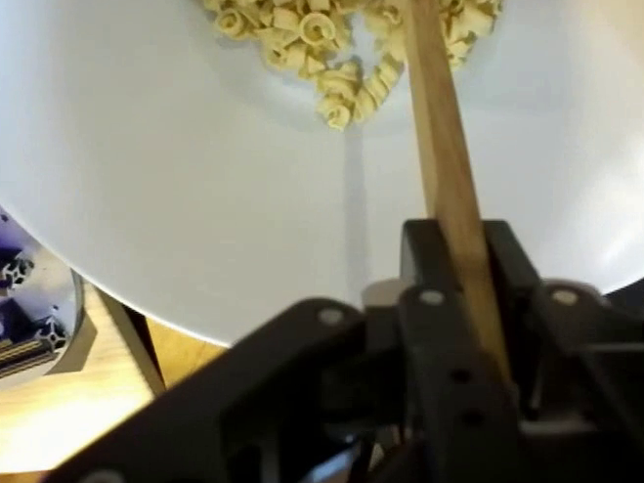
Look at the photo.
| straight-line distance the tilted spoon at (436, 108) to point (456, 321) | 0.069 m |
| sensor-to-point (120, 356) distance | 0.579 m |
| the tilted spoon at (436, 108) camera distance | 0.172 m |
| point (473, 246) distance from lens | 0.155 m |
| distance from camera to point (428, 329) | 0.116 m |
